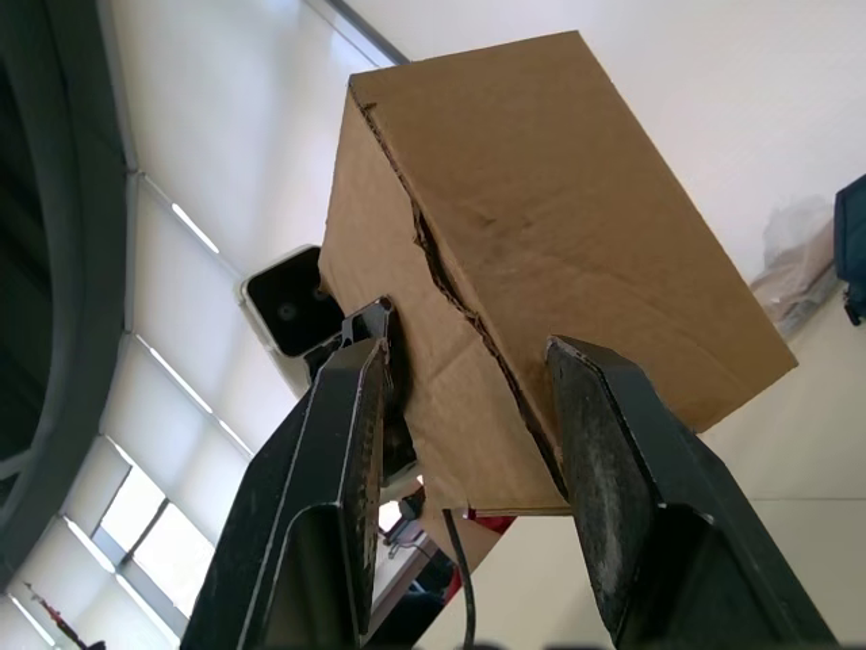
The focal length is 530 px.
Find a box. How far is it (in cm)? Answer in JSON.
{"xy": [568, 229], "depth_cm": 11.8}
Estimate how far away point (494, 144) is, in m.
0.121
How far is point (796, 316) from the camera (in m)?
0.622
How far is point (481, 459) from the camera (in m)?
0.126
